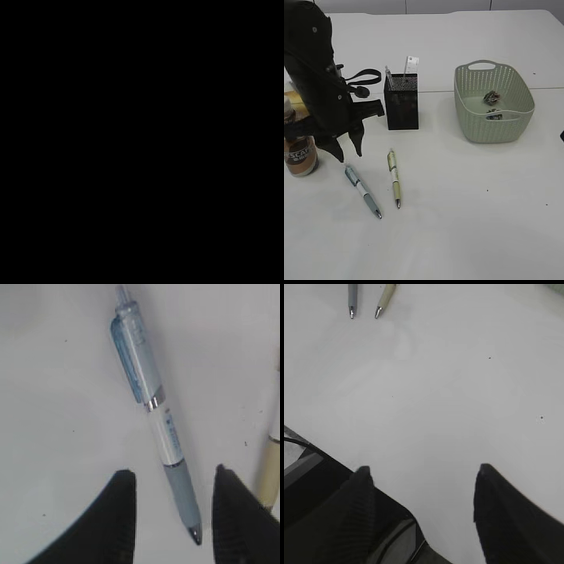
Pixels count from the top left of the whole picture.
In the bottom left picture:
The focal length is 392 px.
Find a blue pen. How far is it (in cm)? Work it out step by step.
Location: (153, 409)
Edges: (117, 299), (199, 544)
Size in pixels = sqrt((199 - 117)^2 + (544 - 299)^2) = 258 px
Physical size: about 14.1 cm
Distance = focal length * physical size / size in pixels = 392 * 14.1 / 258 = 21.4 cm
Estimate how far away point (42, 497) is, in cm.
20.9
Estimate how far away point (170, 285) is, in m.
0.18
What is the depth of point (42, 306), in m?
0.18
